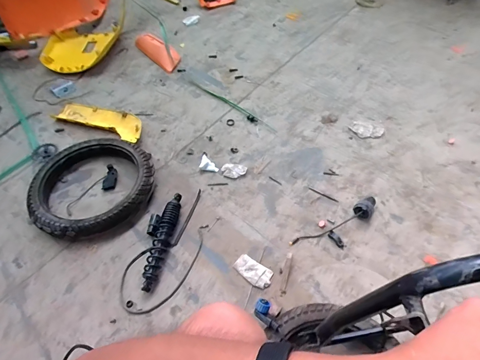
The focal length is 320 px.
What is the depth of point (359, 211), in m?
0.89
